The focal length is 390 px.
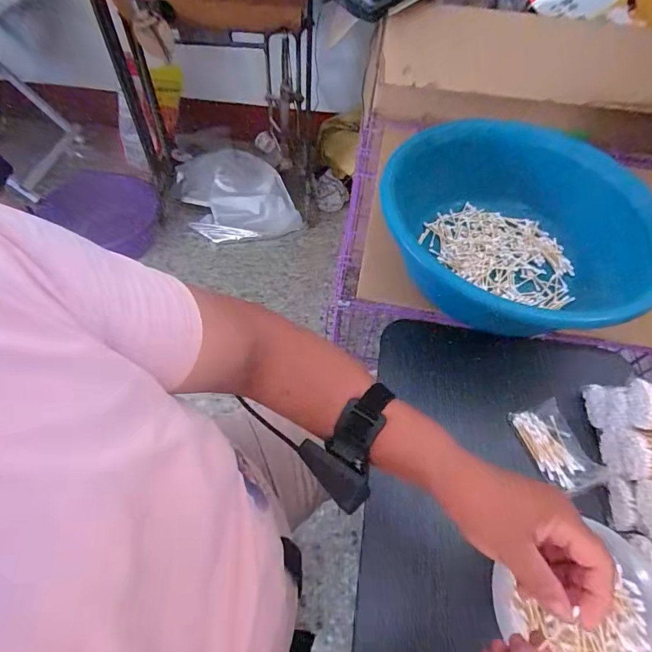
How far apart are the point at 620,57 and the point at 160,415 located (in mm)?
1078

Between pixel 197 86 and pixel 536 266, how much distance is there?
4.034 ft

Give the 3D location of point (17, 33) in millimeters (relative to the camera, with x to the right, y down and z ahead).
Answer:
(-976, -923, 1266)

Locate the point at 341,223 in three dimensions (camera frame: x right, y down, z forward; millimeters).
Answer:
(56, -359, 1396)

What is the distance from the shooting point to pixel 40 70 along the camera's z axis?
1.37 meters

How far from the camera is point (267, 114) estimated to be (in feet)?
4.67

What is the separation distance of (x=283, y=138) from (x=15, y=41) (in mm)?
896

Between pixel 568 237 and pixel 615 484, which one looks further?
pixel 568 237

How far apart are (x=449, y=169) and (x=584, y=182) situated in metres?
0.21

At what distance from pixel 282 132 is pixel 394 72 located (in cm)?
72.9

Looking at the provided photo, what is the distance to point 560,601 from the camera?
0.866 feet

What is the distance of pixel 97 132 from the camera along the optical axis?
1528mm

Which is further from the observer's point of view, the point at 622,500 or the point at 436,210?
the point at 436,210

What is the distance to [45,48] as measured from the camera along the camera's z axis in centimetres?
128.9

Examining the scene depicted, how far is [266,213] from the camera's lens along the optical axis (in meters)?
1.37

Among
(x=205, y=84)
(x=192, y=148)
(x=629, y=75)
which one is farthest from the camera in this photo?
(x=192, y=148)

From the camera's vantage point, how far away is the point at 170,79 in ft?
4.24

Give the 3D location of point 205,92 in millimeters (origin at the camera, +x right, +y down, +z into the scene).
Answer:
(-409, -789, 1352)

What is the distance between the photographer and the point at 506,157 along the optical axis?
645 millimetres

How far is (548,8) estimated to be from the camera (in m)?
0.72

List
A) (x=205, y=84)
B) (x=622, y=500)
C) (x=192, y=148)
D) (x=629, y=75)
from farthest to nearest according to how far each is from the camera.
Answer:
(x=192, y=148) > (x=205, y=84) > (x=629, y=75) > (x=622, y=500)

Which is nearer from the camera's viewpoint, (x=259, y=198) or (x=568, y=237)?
(x=568, y=237)

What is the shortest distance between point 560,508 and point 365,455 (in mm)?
147
